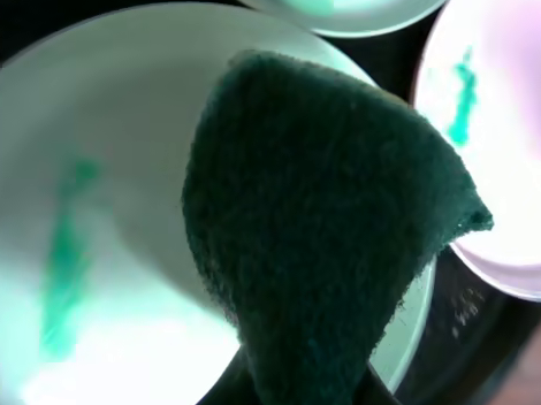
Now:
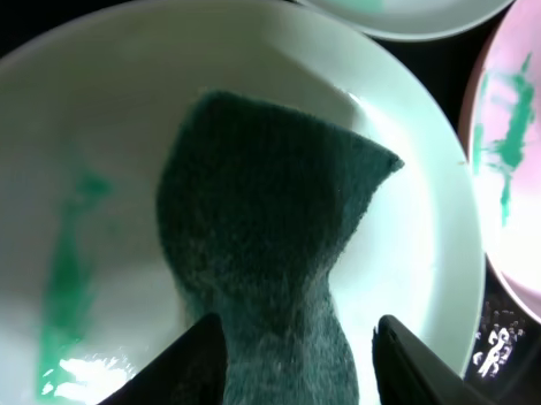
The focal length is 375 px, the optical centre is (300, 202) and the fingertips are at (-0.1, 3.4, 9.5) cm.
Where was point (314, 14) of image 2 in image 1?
[267, 18]
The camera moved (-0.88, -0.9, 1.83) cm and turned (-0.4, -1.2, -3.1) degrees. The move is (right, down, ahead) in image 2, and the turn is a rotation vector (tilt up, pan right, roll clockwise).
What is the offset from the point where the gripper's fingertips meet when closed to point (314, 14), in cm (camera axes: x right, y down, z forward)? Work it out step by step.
Match in image 1: (267, 18)
Lens distortion: small
Without the rotation = (267, 18) rotated by (0.4, 1.2, 3.1) degrees = (285, 14)
Shift in x = 285 - 314 = -29 px
Pixels from centre = 285 - 300 = -15 px
Depth = (focal length * move right - pixels from centre * move ahead) / shift = (375 * (-0.88) - (-15) * 1.83) / (-29) = (-330 - (-27.45)) / (-29) = -302.55 / (-29) = 10.4 cm
Right of the camera = (x - centre x) * depth / focal length = (314 - 300) * 10.4 / 375 = 0.4 cm
Down from the camera = (y - centre y) * depth / focal length = (14 - 202) * 10.4 / 375 = -5.2 cm
From the fingertips = (right, down, depth) - fingertips = (0.4, -5.2, 10.4) - (-0.1, 3.4, 9.5) = (0.5, -8.6, 0.9) cm
Is that point where the fingertips would close? no
